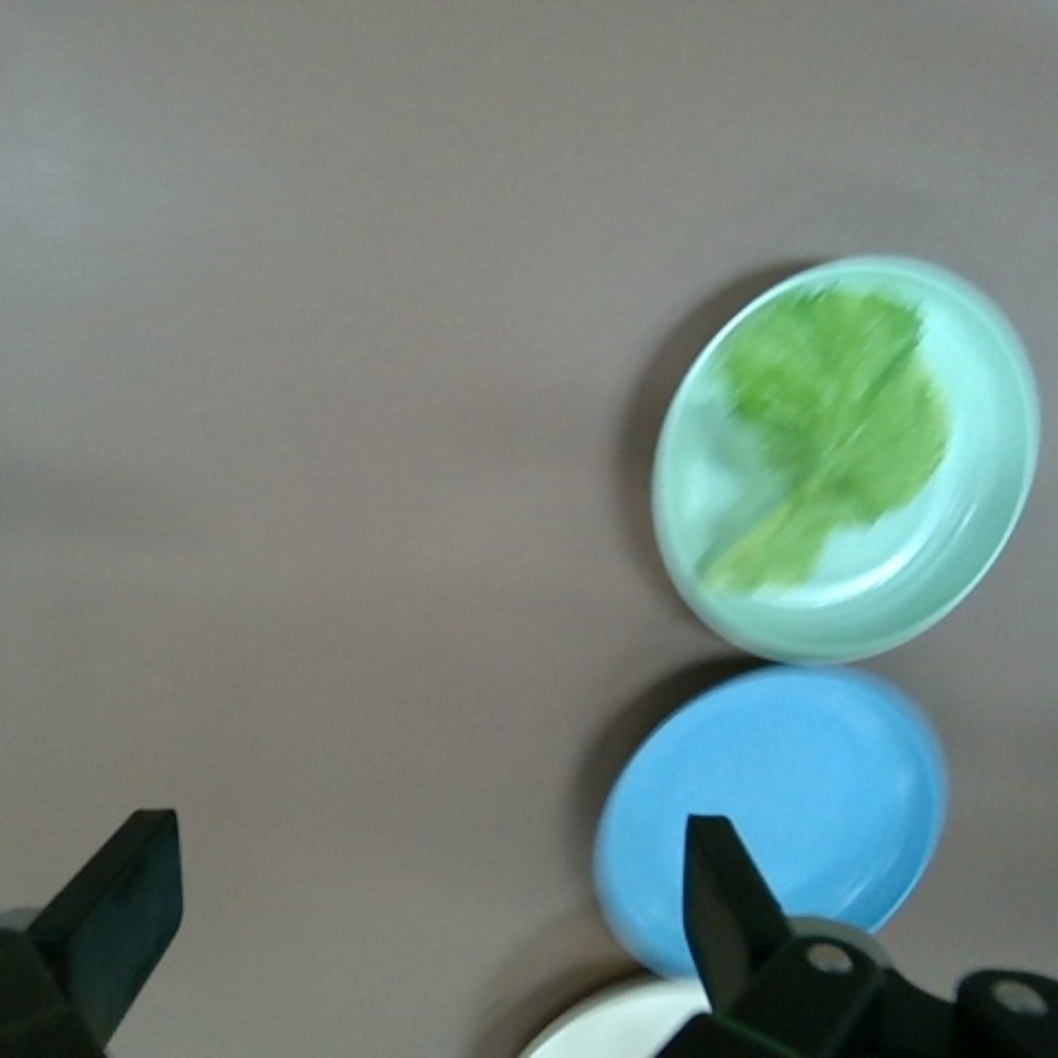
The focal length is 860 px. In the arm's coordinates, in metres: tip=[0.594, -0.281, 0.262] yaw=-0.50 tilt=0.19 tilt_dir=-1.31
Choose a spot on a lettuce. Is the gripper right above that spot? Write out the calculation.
Lettuce: at (829, 430)
Where the gripper would land: (390, 543)
Gap right in the image ≈ 0.219 m
Gap up in the image ≈ 0.049 m
Image right, in the arm's axes = (cos(yaw), sin(yaw)) = (cos(-0.50), sin(-0.50)) = (0.878, -0.479)
Image up, in the arm's axes = (-sin(yaw), cos(yaw)) = (0.479, 0.878)
Move = gap right × image right + gap up × image up = 0.219 × (0.878, -0.479) + 0.049 × (0.479, 0.878) = (0.216, -0.062) m
New position = tip + move = (0.594, -0.281) + (0.216, -0.062) = (0.810, -0.343) m
Length of the move = √(0.216² + (-0.062)²) = 0.225 m
Lined up (within 0.02 m)? 0.225 ≥ 0.02, so no
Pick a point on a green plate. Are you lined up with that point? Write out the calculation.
Green plate: at (984, 532)
Where the gripper would land: (390, 543)
Gap right in the image ≈ 0.308 m
Gap up in the image ≈ -0.006 m
Image right, in the arm's axes = (cos(yaw), sin(yaw)) = (cos(-0.50), sin(-0.50)) = (0.878, -0.479)
Image up, in the arm's axes = (-sin(yaw), cos(yaw)) = (0.479, 0.878)
Move = gap right × image right + gap up × image up = 0.308 × (0.878, -0.479) + (-0.006) × (0.479, 0.878) = (0.268, -0.153) m
New position = tip + move = (0.594, -0.281) + (0.268, -0.153) = (0.862, -0.434) m
Length of the move = √(0.268² + (-0.153)²) = 0.309 m
Lined up (within 0.02 m)? 0.309 ≥ 0.02, so no
